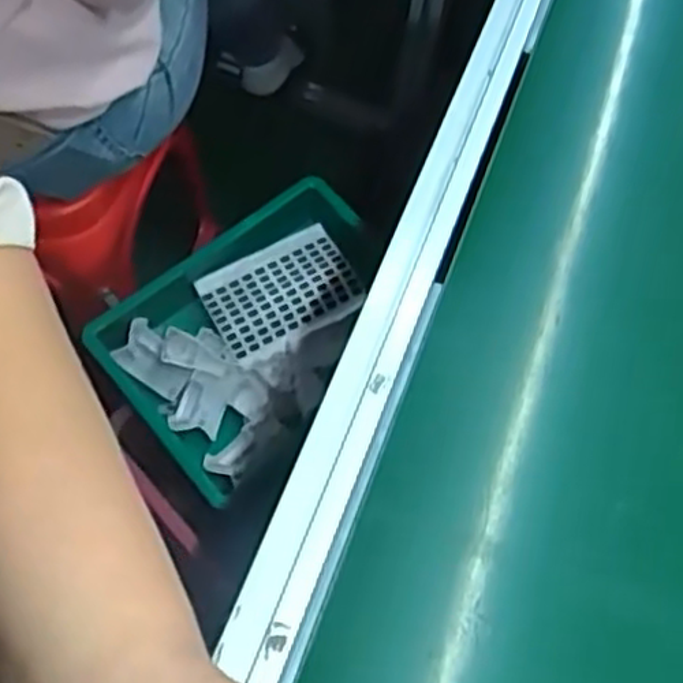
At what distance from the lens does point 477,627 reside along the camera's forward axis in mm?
539

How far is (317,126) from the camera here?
1.50 meters

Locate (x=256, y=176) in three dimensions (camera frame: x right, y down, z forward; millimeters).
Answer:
(-150, -291, 1543)

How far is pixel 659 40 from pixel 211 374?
617 mm

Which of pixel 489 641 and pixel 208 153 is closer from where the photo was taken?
pixel 489 641

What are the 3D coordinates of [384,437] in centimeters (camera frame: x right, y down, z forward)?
(2.9, 6.3, 58.8)

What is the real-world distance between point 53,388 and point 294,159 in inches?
48.96

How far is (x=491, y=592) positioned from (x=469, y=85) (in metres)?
0.40

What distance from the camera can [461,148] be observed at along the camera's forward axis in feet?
2.30

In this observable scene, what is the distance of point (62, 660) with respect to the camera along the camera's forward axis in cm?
26.0

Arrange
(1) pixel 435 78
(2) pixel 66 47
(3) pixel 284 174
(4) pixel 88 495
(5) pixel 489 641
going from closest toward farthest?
(4) pixel 88 495 < (5) pixel 489 641 < (2) pixel 66 47 < (1) pixel 435 78 < (3) pixel 284 174

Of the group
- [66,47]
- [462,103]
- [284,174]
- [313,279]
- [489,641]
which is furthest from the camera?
[284,174]

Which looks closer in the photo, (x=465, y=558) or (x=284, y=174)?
(x=465, y=558)

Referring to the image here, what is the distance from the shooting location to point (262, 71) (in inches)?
57.65

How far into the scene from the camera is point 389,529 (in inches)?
22.10

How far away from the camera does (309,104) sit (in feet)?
5.03

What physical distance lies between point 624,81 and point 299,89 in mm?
784

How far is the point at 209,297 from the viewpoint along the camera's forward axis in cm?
108.1

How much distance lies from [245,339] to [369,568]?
545mm

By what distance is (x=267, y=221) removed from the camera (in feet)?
3.62

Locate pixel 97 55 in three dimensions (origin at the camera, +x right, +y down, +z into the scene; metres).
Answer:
(-0.227, -0.267, 0.815)

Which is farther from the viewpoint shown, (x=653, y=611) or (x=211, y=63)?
(x=211, y=63)

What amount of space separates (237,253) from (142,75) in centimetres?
27.9
